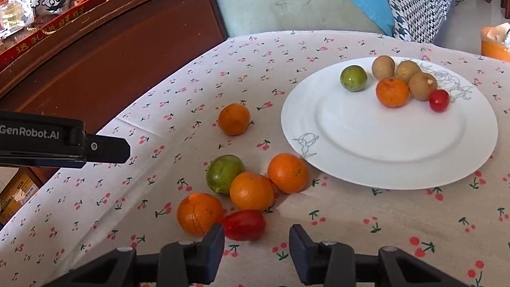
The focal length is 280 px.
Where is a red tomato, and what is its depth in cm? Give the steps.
Position in the image: (244, 224)
Endpoints: (243, 210), (244, 240)
Size in the image = √((244 − 243)² + (240 − 210)²) = 30 px
Physical size ≈ 2.0 cm
Distance = focal length × physical size ÷ size in the image = 280 × 2.0 ÷ 30 = 18.7 cm
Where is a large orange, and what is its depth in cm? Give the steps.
Position in the image: (198, 211)
Endpoints: (181, 226), (217, 199)
Size in the image = √((217 − 181)² + (226 − 199)²) = 45 px
Physical size ≈ 3.3 cm
Distance = focal length × physical size ÷ size in the image = 280 × 3.3 ÷ 45 = 20.5 cm
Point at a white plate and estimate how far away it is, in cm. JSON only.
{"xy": [361, 141], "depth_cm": 21.6}
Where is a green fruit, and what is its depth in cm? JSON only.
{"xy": [352, 77], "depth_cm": 25.5}
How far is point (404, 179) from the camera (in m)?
0.168
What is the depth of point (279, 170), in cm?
19.4
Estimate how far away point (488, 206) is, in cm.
14.0
